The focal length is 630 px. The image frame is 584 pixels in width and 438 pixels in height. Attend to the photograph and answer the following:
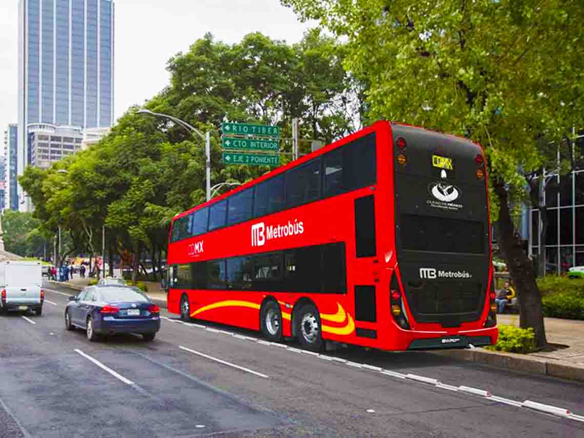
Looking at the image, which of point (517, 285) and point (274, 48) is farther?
point (274, 48)

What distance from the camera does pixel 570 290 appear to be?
23.0 m

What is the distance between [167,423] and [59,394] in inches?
103

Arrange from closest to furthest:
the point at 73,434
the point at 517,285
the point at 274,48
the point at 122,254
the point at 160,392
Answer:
the point at 73,434, the point at 160,392, the point at 517,285, the point at 274,48, the point at 122,254

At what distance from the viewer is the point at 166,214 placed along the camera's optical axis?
38.0 metres

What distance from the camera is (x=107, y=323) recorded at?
15986mm

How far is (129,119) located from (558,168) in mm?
28845

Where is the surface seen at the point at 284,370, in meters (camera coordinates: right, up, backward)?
(-0.15, -2.86, -11.91)

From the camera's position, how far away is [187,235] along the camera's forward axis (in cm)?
2381

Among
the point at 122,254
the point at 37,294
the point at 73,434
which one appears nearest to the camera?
the point at 73,434

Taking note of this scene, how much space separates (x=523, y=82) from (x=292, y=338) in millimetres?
8746

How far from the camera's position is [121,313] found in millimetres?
16189

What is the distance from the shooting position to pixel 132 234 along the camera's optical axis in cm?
4185

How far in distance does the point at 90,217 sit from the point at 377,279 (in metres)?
39.0

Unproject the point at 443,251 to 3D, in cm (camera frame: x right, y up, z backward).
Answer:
(295, -63, -1225)

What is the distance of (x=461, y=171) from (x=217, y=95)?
99.7ft

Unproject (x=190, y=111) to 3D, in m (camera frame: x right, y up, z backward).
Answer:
(-6.46, 6.87, -40.35)

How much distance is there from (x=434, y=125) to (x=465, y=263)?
11.1 ft

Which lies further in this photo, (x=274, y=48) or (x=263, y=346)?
(x=274, y=48)

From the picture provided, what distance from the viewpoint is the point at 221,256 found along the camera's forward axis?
20.0 m

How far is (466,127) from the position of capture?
44.5ft

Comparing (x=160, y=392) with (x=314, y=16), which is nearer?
(x=160, y=392)

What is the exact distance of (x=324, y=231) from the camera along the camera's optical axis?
547 inches
